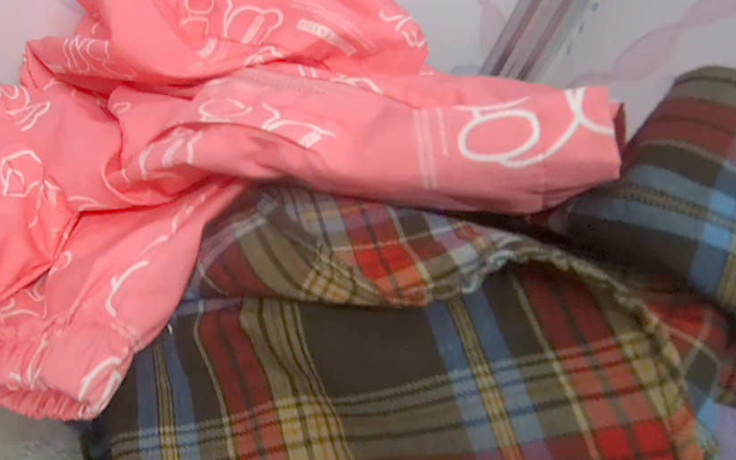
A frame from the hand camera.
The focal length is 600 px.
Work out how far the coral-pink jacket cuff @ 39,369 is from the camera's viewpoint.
20.0 centimetres

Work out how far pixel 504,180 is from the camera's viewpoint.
23.0 centimetres

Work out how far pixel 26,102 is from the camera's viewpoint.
33.6 centimetres

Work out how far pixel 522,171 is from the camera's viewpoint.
22.8 centimetres

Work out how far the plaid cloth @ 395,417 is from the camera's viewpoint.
20.5 centimetres

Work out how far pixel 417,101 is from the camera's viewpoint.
27.3 centimetres

